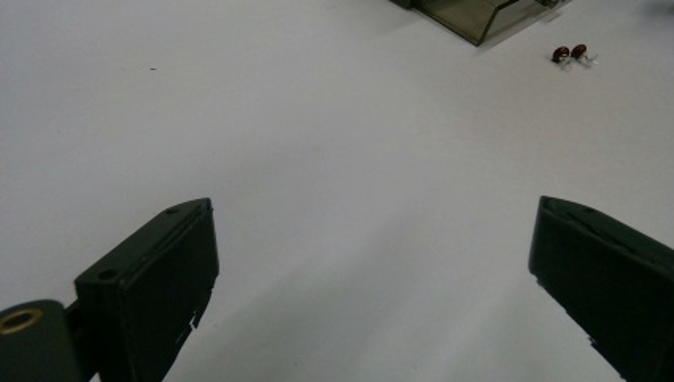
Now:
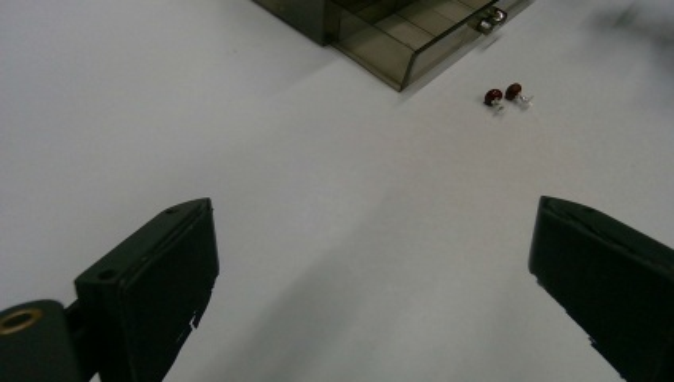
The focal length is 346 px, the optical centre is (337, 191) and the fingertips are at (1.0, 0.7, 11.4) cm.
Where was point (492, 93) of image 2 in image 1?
[560, 50]
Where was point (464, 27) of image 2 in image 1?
[532, 2]
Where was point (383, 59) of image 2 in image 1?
[463, 21]
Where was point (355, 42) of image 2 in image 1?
[438, 6]
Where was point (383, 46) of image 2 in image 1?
[463, 10]
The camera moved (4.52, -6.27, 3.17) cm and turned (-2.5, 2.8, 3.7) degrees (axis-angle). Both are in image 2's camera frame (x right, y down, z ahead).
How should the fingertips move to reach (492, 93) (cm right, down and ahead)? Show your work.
Same point in image 1: (560, 50)
Lens distortion: small
Corrected for the turn = (560, 50) rotated by (2.5, -2.8, -3.7) degrees = (531, 23)
Shift in y = 23 - 93 = -70 px
Pixels from centre = 23 - 191 = -168 px
Depth = (focal length · move down - pixels from centre · move ahead) / shift = (346 · (-6.27) - (-168) · 3.17) / (-70) = (-2169.42 - (-532.56)) / (-70) = -1636.86 / (-70) = 23.4 cm
Right of the camera = (x - centre x) · depth / focal length = (492 - 337) · 23.4 / 346 = 10.5 cm
Down from the camera = (y - centre y) · depth / focal length = (93 - 191) · 23.4 / 346 = -6.6 cm
Offset = (right, down, depth) - fingertips = (10.5, -6.6, 23.4) - (1.0, 0.7, 11.4) = (9.5, -7.3, 12.0) cm
If I closed now, would that point be between the fingertips? no
